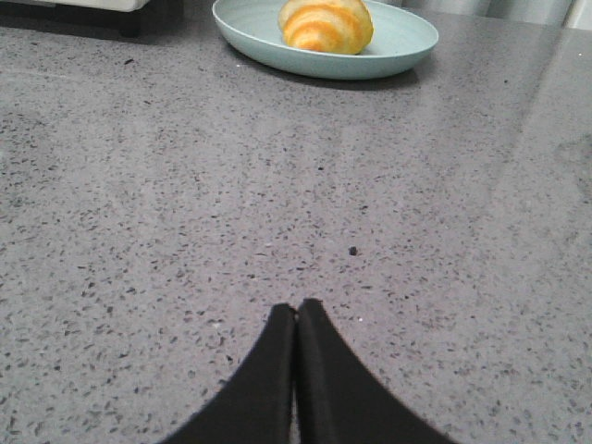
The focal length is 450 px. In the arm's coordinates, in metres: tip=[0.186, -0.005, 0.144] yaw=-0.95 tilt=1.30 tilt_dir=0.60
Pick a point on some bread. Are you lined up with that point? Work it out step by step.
Bread: pixel (336, 27)
Where the gripper would land, going straight down: (293, 419)
Error right in the picture ≈ 0.036 m
Error up in the picture ≈ 0.309 m
Picture right, in the arm's axes = (cos(yaw), sin(yaw)) = (cos(-0.95), sin(-0.95)) = (0.582, -0.813)
Picture up, in the arm's axes = (-sin(yaw), cos(yaw)) = (0.813, 0.582)
Move = error right * picture right + error up * picture up = 0.036 * (0.582, -0.813) + 0.309 * (0.813, 0.582) = (0.272, 0.151) m
Target = tip + move = (0.186, -0.005) + (0.272, 0.151) = (0.458, 0.146) m
Distance to move = sqrt(0.272^2 + 0.151^2) = 0.311 m
Lined up (within 0.02 m)? 0.311 >= 0.02, so no
